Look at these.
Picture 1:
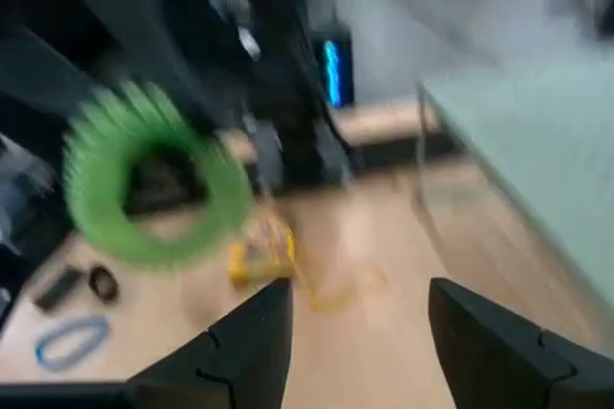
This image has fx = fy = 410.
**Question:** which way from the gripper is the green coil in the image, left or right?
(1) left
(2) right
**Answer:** 1

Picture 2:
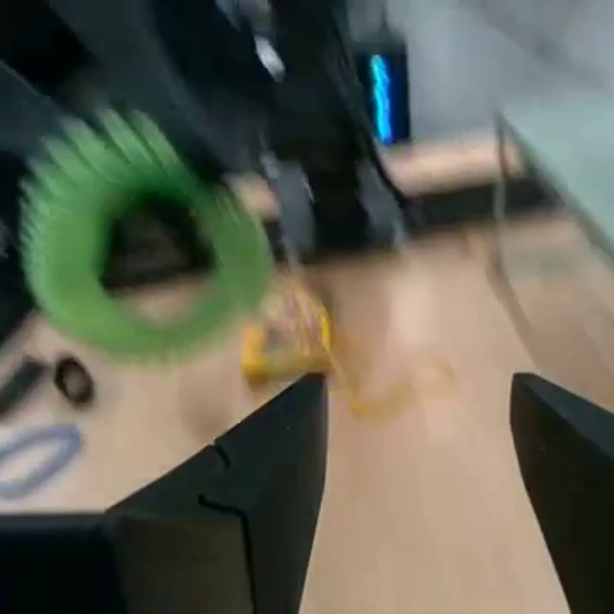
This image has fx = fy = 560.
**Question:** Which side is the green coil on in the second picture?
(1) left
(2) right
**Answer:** 1

